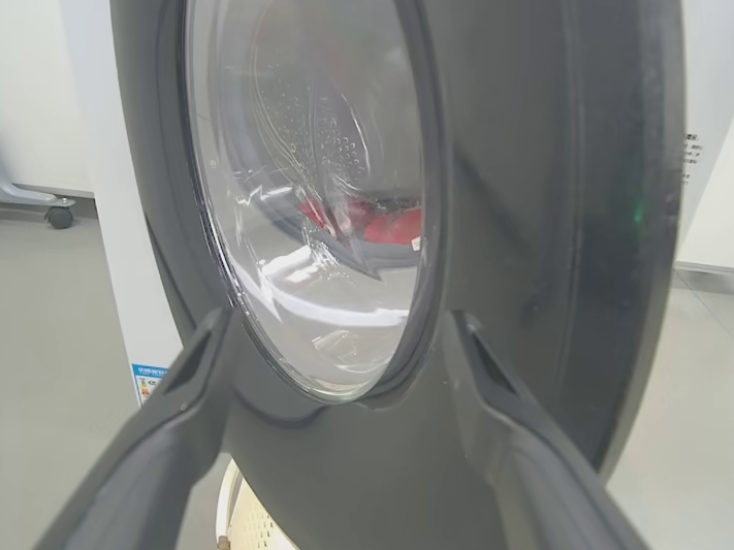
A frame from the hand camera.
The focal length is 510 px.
What's the z-distance of pixel 238,545 from the camera, in m?
0.440 metres

Say the depth of pixel 41,107. (Unit: m)
1.089 metres

Is pixel 133,228 farther from the camera than pixel 90,291, or is it the other way around?
Pixel 90,291

Checking: how far is pixel 41,107 from pixel 238,545, in m?
1.085 metres

Of pixel 721,267 and pixel 541,326, which one is farther from the camera?
Pixel 721,267

